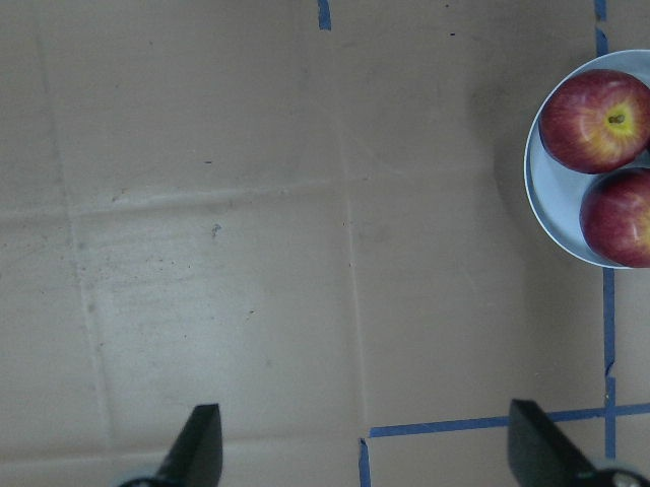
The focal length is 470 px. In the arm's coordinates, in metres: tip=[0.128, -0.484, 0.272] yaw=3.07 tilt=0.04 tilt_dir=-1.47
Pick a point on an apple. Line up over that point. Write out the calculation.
Apple: pixel (594, 119)
Where the gripper would land: (345, 290)
Offset right in the image: about 0.182 m
Offset up in the image: about 0.133 m
Image right, in the arm's axes = (cos(yaw), sin(yaw)) = (cos(3.07), sin(3.07)) = (-0.997, 0.072)
Image up, in the arm's axes = (-sin(yaw), cos(yaw)) = (-0.072, -0.997)
Move = offset right * image right + offset up * image up = 0.182 * (-0.997, 0.072) + 0.133 * (-0.072, -0.997) = (-0.191, -0.119) m
Goal = tip + move = (0.128, -0.484) + (-0.191, -0.119) = (-0.063, -0.603) m
Distance to move = sqrt((-0.191)^2 + (-0.119)^2) = 0.225 m
Lined up already (within 0.02 m)? 0.225 >= 0.02, so no
